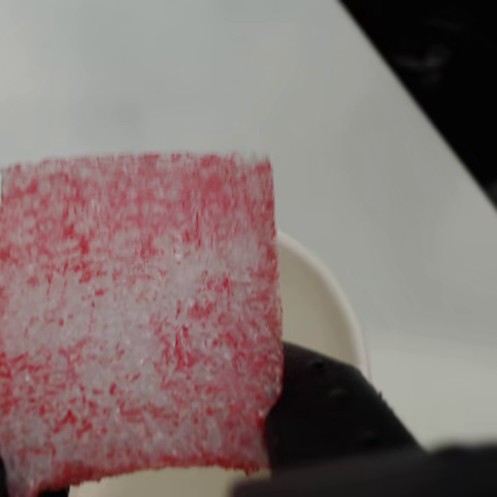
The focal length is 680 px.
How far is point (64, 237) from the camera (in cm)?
9.4
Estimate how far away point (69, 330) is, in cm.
9.1
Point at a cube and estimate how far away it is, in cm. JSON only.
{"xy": [135, 322], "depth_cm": 9.1}
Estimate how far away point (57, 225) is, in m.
0.095
